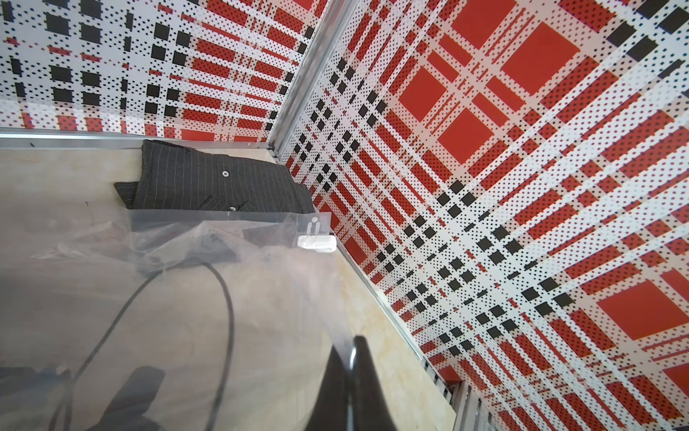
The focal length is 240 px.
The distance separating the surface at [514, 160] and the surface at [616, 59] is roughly 16.2 centimeters.
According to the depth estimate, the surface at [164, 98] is 45.4 centimeters from the camera.
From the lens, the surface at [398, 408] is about 40.4 centimeters away.
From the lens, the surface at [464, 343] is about 51.9 centimeters away.
